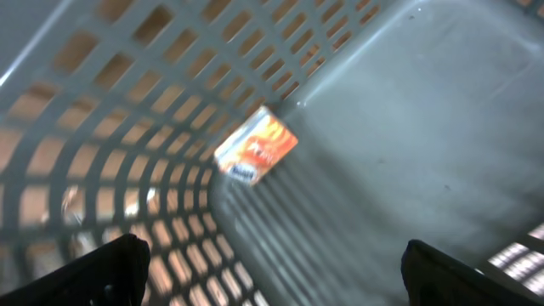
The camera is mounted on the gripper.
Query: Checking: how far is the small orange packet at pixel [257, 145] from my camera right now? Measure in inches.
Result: 10.9 inches.
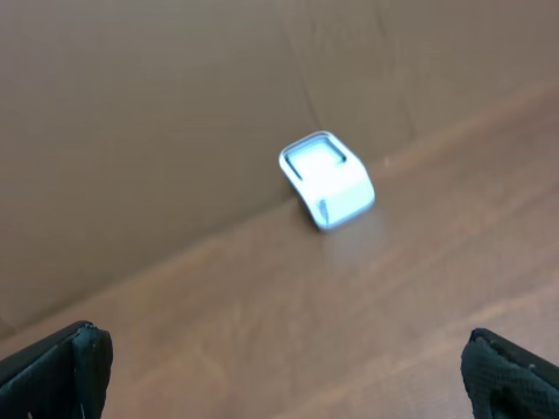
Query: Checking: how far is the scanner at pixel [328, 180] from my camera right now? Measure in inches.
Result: 19.3 inches.
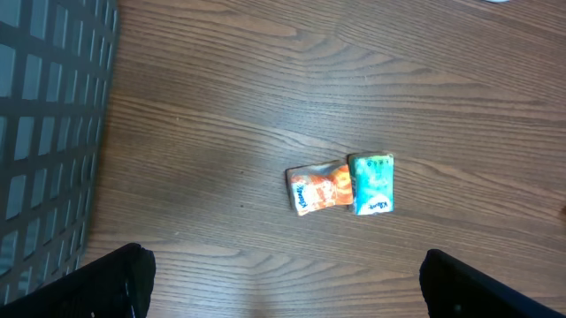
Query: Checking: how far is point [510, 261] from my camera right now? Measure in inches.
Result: 17.1 inches.
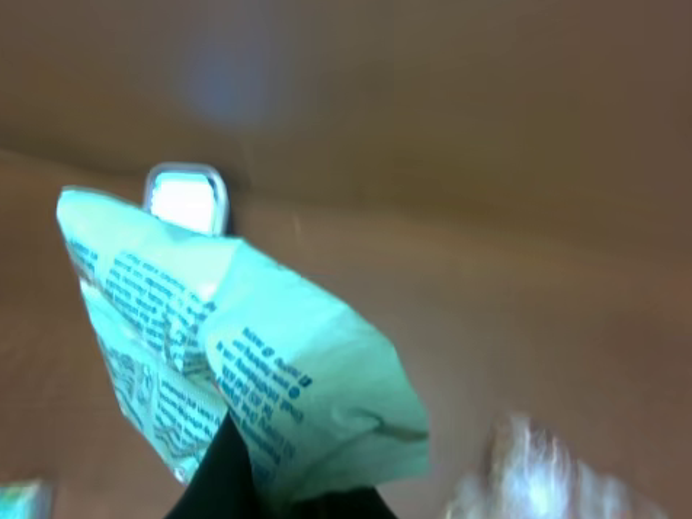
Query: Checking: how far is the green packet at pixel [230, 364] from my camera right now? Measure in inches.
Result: 3.1 inches.
